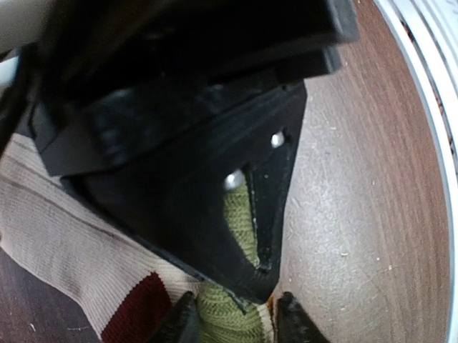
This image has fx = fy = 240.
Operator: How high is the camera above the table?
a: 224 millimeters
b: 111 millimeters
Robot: b: 111 millimeters
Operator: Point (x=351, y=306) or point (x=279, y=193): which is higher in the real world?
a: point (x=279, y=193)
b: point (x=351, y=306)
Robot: a: point (x=279, y=193)
